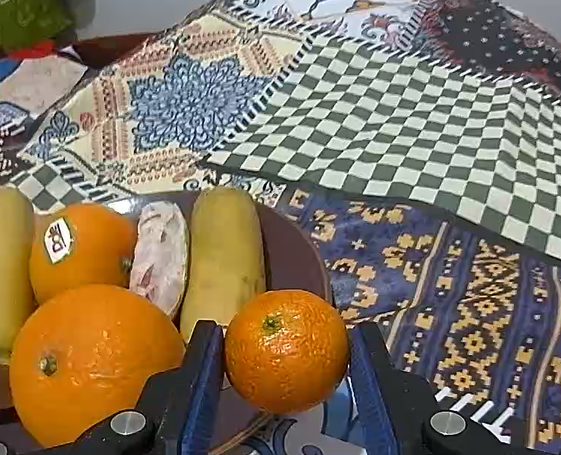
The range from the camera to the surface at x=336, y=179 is 0.292 meters.
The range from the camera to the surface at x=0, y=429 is 0.157 meters.
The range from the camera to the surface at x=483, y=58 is 0.391 meters.
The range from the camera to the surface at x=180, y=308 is 0.188 meters.
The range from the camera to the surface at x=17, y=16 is 1.265 meters.
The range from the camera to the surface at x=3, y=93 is 0.832 meters.
